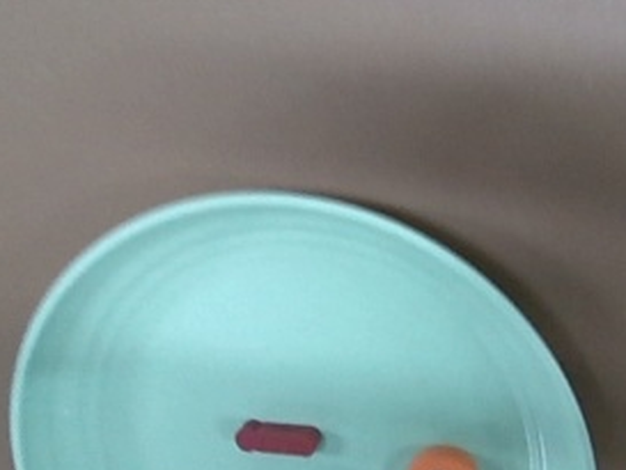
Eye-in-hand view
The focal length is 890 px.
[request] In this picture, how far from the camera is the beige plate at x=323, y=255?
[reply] I don't see any beige plate in this image.
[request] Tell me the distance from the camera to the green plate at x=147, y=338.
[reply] 11.9 in
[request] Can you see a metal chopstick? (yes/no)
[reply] no
